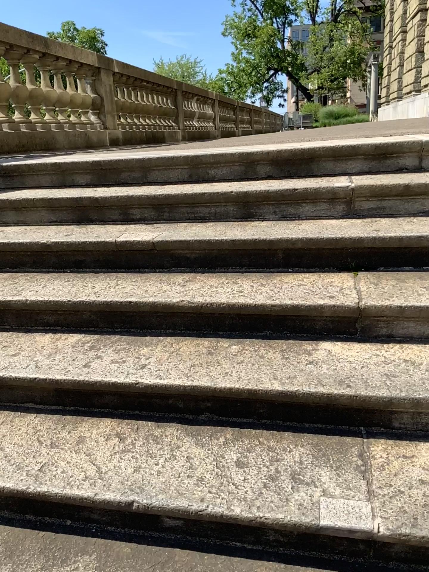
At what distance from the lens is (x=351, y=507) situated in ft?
3.58

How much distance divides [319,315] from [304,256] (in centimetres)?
37

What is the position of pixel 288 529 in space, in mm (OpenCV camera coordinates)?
(177, 592, 1122)

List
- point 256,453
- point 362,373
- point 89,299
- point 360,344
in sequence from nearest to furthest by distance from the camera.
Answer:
1. point 256,453
2. point 362,373
3. point 360,344
4. point 89,299

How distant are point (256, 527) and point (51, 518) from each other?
1.86 feet

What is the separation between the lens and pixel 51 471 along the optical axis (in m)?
1.28

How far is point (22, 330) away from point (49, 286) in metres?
0.20

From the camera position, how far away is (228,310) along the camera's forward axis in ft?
5.42

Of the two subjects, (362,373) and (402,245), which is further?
(402,245)

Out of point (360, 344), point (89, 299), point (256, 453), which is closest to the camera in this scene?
point (256, 453)

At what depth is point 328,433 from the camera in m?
1.36

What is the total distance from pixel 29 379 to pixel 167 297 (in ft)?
1.77

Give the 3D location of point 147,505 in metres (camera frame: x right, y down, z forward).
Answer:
(-0.17, 0.56, 1.19)

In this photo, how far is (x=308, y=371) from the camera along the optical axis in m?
1.41

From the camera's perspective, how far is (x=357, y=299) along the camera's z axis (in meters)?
1.56

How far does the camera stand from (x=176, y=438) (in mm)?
1384

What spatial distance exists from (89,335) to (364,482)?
108cm

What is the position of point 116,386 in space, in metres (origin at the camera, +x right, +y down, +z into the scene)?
(-0.30, 0.33, 1.48)

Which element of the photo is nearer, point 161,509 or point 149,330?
point 161,509

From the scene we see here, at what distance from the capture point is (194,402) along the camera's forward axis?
1448mm

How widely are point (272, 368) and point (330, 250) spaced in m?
0.65

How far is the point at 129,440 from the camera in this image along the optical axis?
1389mm

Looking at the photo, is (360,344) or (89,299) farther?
(89,299)
